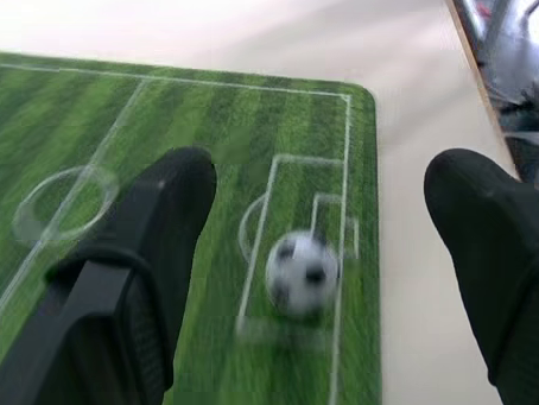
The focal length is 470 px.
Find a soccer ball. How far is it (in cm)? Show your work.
Position in the image: (302, 264)
Endpoints: (266, 273), (338, 273)
Size in pixels = 338 - 266 = 72 px
Real size ≈ 2.4 cm
Distance from the camera = focal length * real size / size in pixels = 470 * 2.4 / 72 = 15.7 cm
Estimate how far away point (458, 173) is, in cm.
9.1
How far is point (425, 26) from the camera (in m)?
0.286
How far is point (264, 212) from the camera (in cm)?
17.6
